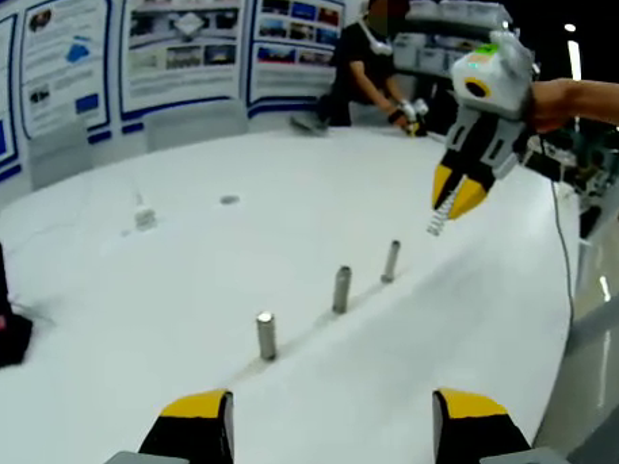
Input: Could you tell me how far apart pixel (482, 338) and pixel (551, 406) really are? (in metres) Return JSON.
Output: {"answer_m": 0.14}
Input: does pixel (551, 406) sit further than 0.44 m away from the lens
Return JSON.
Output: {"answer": false}
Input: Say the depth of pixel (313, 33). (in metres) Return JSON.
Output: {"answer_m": 2.14}
